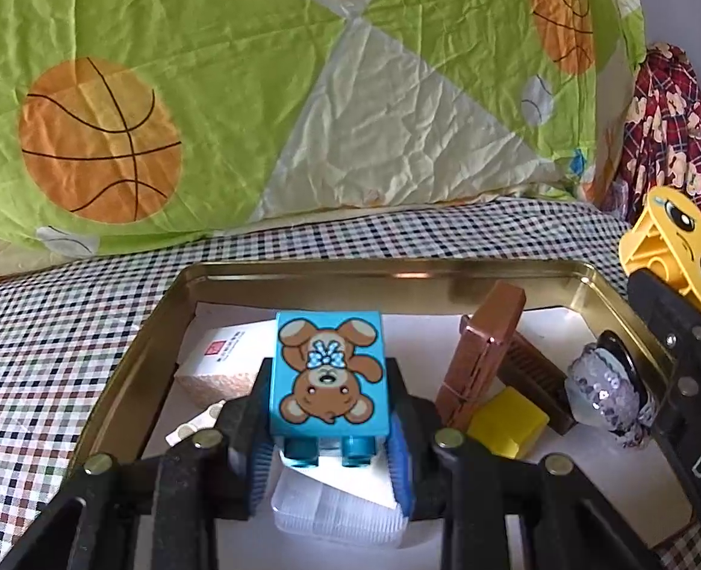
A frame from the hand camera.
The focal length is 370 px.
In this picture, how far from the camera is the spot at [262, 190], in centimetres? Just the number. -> 33.0
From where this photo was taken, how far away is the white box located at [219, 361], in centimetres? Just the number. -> 17.0
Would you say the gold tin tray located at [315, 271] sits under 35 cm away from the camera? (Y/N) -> Y
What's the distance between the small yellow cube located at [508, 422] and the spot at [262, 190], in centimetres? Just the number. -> 28.2
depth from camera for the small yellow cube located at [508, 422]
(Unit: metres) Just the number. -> 0.146
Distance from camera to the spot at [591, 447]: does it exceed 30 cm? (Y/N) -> N
